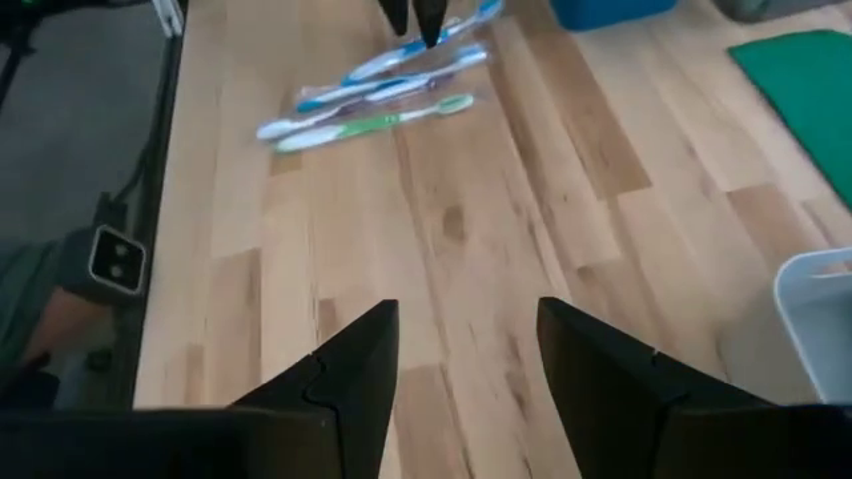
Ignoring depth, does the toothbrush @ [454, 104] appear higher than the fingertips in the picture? yes
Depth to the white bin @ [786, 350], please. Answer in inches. ~7.6 in
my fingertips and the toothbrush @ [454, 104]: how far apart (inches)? ~12.3 in
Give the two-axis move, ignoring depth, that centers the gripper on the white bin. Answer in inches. right by 5.9 in, then down by 2.4 in
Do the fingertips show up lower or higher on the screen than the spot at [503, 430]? higher
